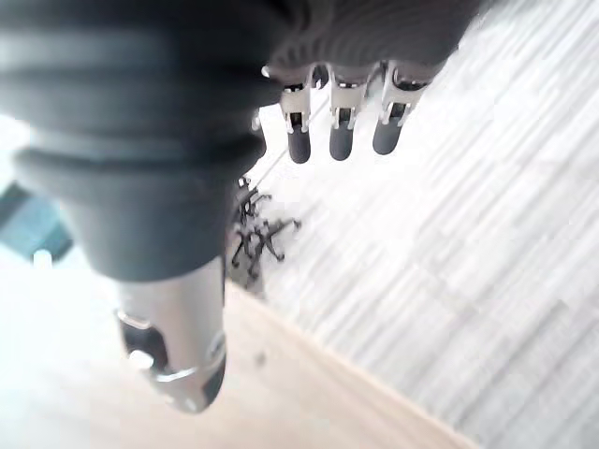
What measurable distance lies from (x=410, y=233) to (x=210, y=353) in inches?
46.74

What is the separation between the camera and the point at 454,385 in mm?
771

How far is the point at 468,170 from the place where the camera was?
3.639ft

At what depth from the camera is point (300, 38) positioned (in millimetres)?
67

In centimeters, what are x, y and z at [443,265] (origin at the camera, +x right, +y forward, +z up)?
(52.2, 98.1, -8.6)

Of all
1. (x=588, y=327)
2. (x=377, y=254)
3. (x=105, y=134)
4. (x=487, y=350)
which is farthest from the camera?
(x=377, y=254)

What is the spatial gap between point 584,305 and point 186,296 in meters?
0.923

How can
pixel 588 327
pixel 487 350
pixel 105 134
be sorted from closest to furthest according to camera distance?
1. pixel 105 134
2. pixel 588 327
3. pixel 487 350

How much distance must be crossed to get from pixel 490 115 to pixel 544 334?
880mm

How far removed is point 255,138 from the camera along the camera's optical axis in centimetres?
6.3

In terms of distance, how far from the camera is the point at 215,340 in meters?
0.080

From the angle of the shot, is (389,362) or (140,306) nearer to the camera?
(140,306)

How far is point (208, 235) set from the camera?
63mm

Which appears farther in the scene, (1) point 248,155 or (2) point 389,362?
(2) point 389,362

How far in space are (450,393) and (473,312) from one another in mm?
226

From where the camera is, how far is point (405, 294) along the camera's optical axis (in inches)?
40.38

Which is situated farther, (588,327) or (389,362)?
(389,362)

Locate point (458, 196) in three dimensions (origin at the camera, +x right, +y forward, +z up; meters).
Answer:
(0.630, 1.082, 0.154)

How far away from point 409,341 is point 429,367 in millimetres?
95

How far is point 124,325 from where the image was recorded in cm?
7.1

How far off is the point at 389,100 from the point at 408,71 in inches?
1.16

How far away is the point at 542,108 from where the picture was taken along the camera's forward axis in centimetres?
101.7

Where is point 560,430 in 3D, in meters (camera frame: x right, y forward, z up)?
(0.553, 0.582, -0.386)
